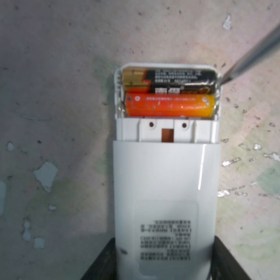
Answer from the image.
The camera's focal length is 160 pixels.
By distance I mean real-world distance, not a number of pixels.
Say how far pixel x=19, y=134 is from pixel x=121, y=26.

8.0 cm

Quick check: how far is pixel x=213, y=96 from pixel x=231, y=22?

4.1 cm

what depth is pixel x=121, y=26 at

9.1 cm

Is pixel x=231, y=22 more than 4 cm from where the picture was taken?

Yes

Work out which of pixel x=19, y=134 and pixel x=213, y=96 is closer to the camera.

Pixel x=213, y=96

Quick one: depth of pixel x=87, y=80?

9.5 cm

